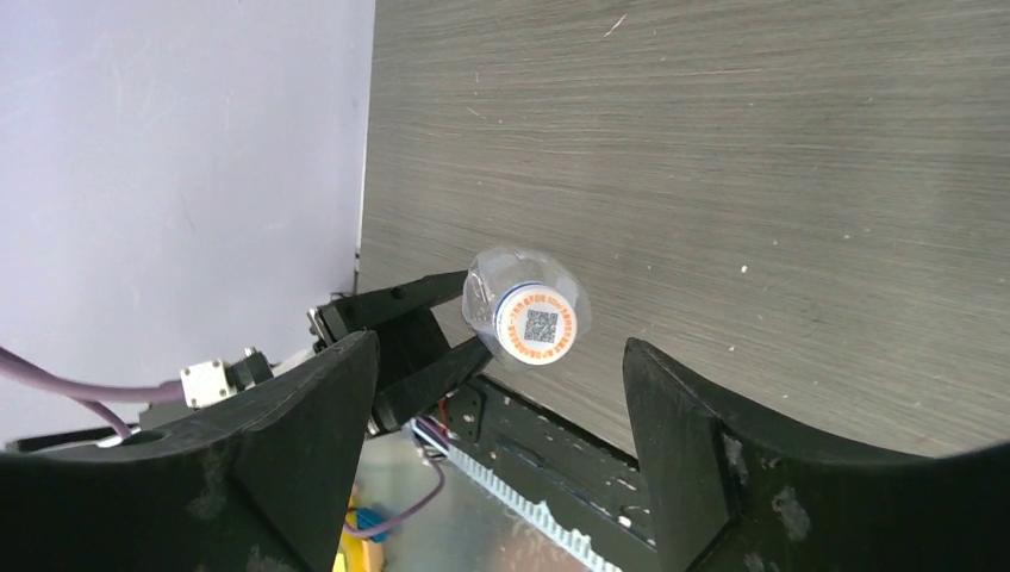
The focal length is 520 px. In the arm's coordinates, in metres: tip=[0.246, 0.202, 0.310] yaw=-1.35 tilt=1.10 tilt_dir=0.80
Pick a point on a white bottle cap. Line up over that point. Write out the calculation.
White bottle cap: at (535, 316)
Where the gripper would land: (816, 301)
Offset right in the picture ≈ -0.022 m
Offset up in the picture ≈ 0.005 m, ignoring height (the point only appears below the landing spot because of the viewpoint)
Picture right, in the arm's axes = (cos(yaw), sin(yaw)) = (cos(-1.35), sin(-1.35)) = (0.219, -0.976)
Picture up, in the arm's axes = (-sin(yaw), cos(yaw)) = (0.976, 0.219)
Move = offset right · picture right + offset up · picture up = -0.022 · (0.219, -0.976) + 0.005 · (0.976, 0.219) = (0.000, 0.023) m
New position = tip + move = (0.246, 0.202) + (0.000, 0.023) = (0.246, 0.225) m
Distance to move = √(0.000² + 0.023²) = 0.023 m
Lined up already (within 0.02 m)? 0.023 ≥ 0.02, so no
